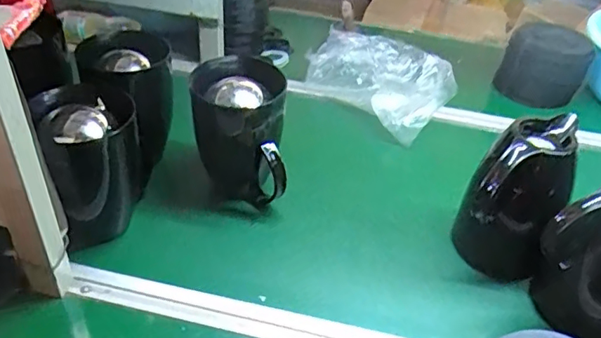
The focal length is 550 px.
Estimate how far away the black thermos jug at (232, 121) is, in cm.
78.0
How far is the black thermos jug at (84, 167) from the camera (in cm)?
70.2
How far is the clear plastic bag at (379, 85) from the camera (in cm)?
101.2
